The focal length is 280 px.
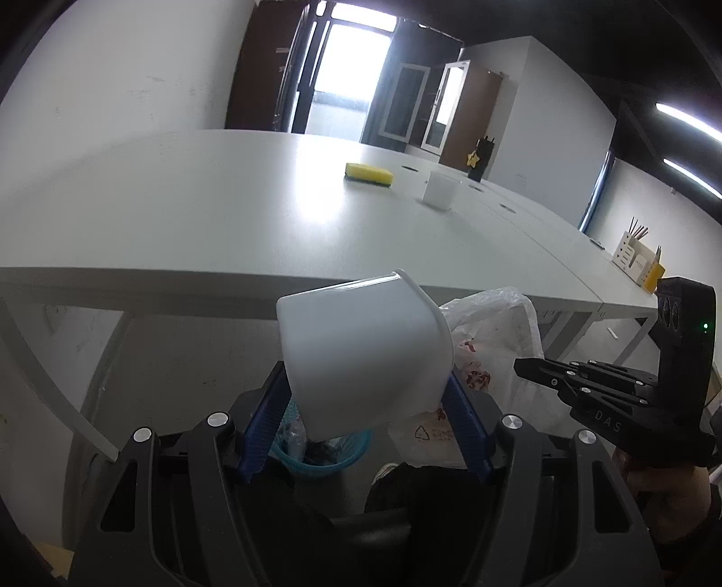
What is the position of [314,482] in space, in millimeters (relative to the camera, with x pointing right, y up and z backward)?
(-149, -549, -689)

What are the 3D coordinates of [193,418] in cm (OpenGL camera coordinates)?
(-56.4, -39.4, -72.8)

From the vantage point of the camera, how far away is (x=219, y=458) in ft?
0.20

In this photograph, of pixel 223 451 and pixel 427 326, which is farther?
pixel 427 326

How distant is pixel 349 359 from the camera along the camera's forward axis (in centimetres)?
9.6

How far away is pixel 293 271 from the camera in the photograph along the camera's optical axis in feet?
0.73

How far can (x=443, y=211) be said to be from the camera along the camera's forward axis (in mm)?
508

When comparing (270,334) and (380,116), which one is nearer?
(270,334)

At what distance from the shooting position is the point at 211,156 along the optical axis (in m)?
0.51

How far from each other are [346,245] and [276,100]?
8.088 feet

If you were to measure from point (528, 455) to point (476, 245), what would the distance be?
1.248ft

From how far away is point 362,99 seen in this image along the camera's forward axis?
2.96 meters

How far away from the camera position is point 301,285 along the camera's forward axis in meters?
0.22

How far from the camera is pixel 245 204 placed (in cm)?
31.3

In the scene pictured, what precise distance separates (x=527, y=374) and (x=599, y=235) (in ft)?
17.69

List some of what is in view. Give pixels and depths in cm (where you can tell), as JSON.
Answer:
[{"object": "bag", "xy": [492, 343], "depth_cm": 19.1}, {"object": "white table", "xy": [226, 217], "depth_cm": 27.4}, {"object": "pen holder", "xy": [636, 262]}, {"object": "yellow sponge", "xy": [368, 175], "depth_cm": 50.9}, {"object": "white plastic cup", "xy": [361, 352], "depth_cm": 9.7}, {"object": "blue waste basket", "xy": [323, 452], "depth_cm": 68.5}]

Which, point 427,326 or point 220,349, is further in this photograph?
point 220,349

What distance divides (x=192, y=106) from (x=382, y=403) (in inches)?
75.11
